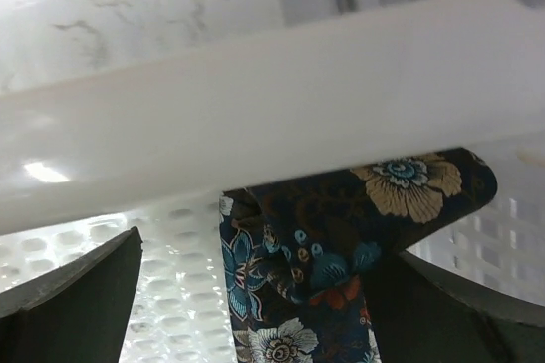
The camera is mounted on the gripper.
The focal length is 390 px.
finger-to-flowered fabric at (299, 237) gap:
4.9 centimetres
